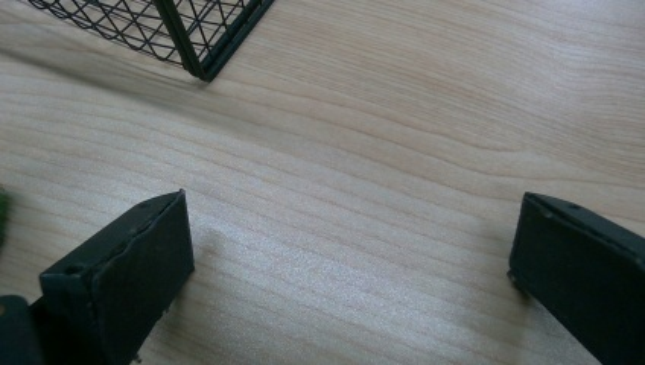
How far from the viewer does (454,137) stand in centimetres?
11.5

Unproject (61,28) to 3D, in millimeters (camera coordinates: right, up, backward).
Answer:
(-113, 67, -142)

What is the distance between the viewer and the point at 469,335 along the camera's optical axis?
87mm

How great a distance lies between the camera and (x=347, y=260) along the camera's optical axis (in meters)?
0.096

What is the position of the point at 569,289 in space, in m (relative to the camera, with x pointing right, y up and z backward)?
(0.051, -0.022, -0.067)

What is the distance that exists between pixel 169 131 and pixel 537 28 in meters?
0.156

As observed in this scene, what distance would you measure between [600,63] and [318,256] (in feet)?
0.447

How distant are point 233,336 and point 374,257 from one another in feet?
0.145

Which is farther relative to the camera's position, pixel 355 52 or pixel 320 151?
pixel 355 52

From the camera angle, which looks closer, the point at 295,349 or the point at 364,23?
the point at 295,349

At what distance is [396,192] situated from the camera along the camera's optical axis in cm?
10.6

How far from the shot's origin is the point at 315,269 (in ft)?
0.312

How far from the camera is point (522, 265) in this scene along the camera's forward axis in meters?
0.080

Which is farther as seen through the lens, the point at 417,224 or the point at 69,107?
the point at 69,107

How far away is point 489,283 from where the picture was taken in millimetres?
93

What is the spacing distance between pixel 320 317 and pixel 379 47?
10.6 centimetres

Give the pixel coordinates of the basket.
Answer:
(189, 38)

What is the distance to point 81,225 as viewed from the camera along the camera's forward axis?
101mm
